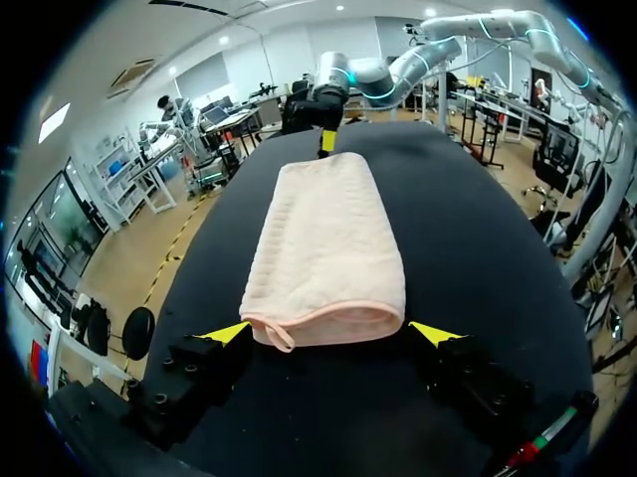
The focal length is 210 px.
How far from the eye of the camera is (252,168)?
559 mm

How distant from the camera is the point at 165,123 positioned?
149.1 centimetres

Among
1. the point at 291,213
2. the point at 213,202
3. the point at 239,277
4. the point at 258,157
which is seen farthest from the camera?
the point at 213,202

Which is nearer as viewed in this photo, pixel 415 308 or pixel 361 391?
pixel 361 391

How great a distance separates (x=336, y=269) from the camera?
22.8cm

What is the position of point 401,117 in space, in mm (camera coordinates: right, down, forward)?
(1235, -2138, 2866)

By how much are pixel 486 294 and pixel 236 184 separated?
582mm

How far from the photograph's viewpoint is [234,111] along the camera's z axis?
3.084m

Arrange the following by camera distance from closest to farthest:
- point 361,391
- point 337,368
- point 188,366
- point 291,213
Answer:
point 188,366 < point 361,391 < point 337,368 < point 291,213

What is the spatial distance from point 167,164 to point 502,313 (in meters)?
4.577

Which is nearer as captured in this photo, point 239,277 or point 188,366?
point 188,366

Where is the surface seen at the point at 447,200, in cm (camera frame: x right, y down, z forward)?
(21.7, -8.4, 33.0)

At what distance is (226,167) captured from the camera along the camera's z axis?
2108mm

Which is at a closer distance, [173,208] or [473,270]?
[473,270]

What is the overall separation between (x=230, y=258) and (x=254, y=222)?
8.8 centimetres

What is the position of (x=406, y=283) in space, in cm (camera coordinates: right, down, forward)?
(9.6, 4.5, 24.1)

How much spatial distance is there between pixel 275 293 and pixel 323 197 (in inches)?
6.90

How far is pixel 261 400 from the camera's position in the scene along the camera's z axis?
0.170 meters

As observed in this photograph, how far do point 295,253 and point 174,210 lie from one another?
2664mm

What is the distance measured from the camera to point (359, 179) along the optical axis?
0.339 m

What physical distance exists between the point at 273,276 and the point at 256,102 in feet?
12.214

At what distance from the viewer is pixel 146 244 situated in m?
1.763

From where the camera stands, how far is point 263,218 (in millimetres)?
376
